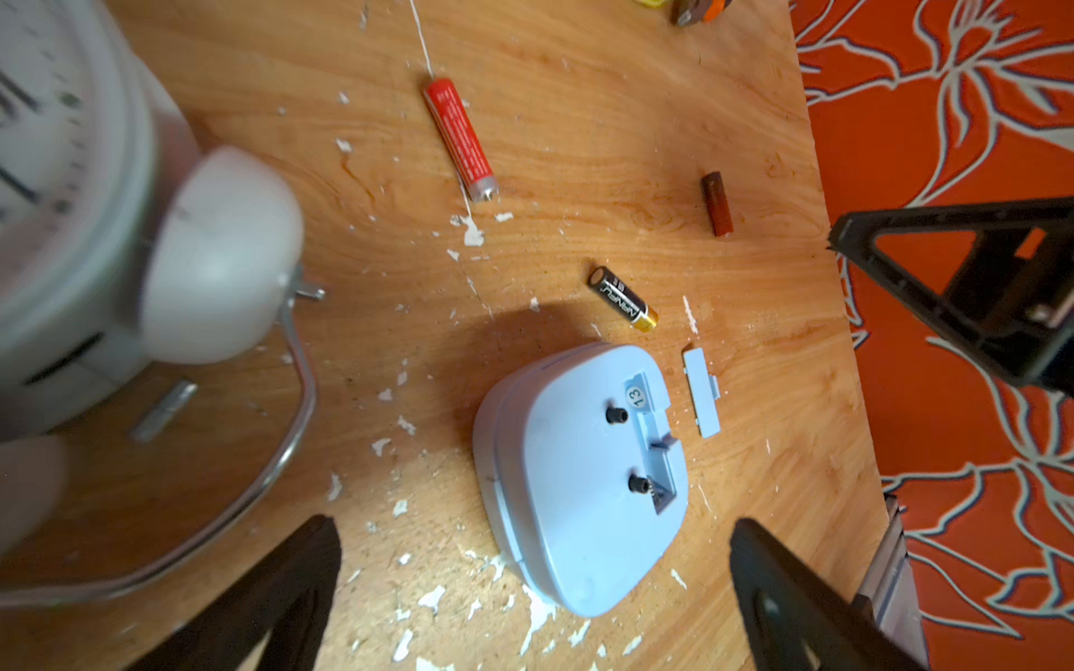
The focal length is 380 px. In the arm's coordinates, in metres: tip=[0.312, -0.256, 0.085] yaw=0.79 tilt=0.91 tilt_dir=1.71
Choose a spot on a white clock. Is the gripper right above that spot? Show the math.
White clock: at (117, 232)
Where the gripper would land: (438, 493)
Gap right in the image ≈ -0.086 m
Gap up in the image ≈ 0.060 m
Image right, in the arm's axes = (cos(yaw), sin(yaw)) = (cos(0.79), sin(0.79)) = (0.704, 0.710)
Image up, in the arm's axes = (-sin(yaw), cos(yaw)) = (-0.710, 0.704)
Move = gap right * image right + gap up * image up = -0.086 * (0.704, 0.710) + 0.060 * (-0.710, 0.704) = (-0.103, -0.019) m
Goal = tip + move = (0.312, -0.256) + (-0.103, -0.019) = (0.209, -0.275) m
Distance to move = sqrt((-0.103)^2 + (-0.019)^2) = 0.105 m
Lined up (within 0.02 m)? 0.105 >= 0.02, so no
